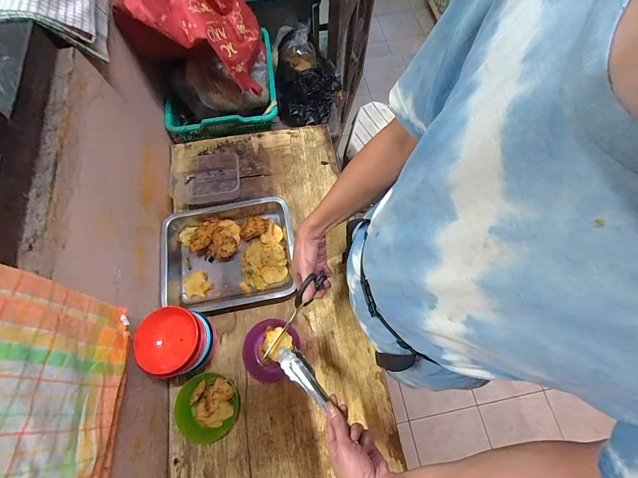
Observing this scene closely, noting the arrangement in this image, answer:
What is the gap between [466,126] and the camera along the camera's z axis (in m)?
0.227

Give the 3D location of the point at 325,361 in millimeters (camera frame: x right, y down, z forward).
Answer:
(13, 258, 614)

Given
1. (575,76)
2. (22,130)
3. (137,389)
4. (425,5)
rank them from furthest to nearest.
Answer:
(425,5)
(137,389)
(22,130)
(575,76)

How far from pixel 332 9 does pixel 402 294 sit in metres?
0.933

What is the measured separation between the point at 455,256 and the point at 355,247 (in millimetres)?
255

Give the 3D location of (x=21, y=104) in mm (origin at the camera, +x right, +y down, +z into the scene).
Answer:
(-415, -188, 409)

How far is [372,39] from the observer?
1.995 metres

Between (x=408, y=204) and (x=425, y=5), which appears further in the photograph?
(x=425, y=5)

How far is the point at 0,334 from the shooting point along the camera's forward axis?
305 mm

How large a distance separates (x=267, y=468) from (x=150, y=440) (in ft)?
0.709

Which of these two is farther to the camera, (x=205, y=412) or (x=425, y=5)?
(x=425, y=5)

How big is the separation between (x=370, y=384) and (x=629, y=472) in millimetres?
403

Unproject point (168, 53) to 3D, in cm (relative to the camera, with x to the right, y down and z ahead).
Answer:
(-37.6, -46.4, 73.2)

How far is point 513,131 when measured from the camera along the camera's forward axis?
18.9 cm

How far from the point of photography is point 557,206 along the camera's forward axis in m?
0.167

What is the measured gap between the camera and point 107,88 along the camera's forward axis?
0.552 m

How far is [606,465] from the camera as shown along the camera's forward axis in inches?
9.93

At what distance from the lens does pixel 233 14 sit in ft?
2.144

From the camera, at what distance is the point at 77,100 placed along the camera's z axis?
47.8cm

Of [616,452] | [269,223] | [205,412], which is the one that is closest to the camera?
[616,452]

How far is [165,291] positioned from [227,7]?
0.643 m

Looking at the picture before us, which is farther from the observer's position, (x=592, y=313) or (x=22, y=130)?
(x=22, y=130)

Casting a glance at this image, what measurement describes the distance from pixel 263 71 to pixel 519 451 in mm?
912
